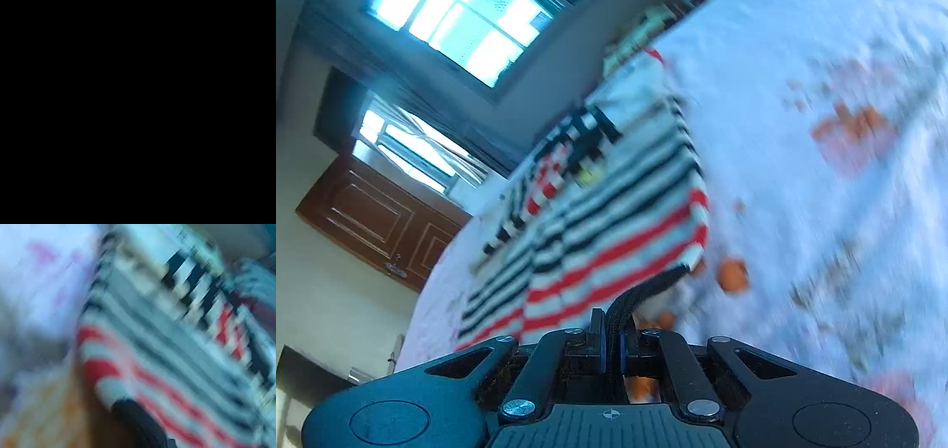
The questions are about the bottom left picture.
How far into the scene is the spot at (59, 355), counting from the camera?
Approx. 18.2 centimeters.

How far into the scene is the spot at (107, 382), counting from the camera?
Approx. 18.5 centimeters.

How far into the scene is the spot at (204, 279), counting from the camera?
Approx. 52.3 centimeters.

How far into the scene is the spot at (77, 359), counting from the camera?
Approx. 19.1 centimeters.

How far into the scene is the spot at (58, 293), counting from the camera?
Approx. 21.1 centimeters.

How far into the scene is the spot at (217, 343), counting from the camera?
Approx. 39.4 centimeters.

